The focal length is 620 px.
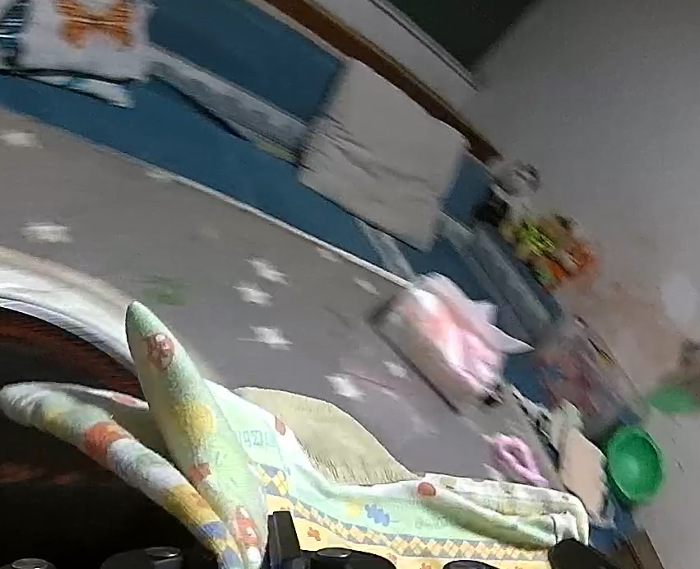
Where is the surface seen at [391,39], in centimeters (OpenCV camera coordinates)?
(21.7, -112.0, 264.4)

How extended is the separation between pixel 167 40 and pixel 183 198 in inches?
52.81

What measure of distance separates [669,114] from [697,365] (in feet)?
3.372

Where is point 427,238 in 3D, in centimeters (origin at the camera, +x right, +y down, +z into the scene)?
(28.4, -17.1, 223.3)

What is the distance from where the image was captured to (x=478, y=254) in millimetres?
2456

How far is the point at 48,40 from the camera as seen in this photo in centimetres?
117.8

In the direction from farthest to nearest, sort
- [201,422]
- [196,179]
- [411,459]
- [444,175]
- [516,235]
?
1. [516,235]
2. [444,175]
3. [196,179]
4. [411,459]
5. [201,422]

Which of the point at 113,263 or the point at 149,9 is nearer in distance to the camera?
the point at 113,263

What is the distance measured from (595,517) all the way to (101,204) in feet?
5.098

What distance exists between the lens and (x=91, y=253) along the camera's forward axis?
1.228ft

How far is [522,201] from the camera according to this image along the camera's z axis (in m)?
2.550

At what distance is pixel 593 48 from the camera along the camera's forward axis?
8.476ft

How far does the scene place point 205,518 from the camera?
0.123 m

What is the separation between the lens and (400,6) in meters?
2.723

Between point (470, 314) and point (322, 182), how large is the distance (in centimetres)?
142.4

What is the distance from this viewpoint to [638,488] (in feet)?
5.859

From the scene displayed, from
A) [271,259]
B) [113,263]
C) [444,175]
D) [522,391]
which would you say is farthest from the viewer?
[444,175]

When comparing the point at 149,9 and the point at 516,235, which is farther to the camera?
the point at 516,235

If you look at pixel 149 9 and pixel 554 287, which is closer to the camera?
pixel 149 9

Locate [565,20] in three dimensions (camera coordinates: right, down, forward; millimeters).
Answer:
(1108, -1331, 2740)

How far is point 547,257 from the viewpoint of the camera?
7.798 ft

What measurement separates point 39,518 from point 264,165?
5.446 ft

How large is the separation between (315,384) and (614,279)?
2.044 meters
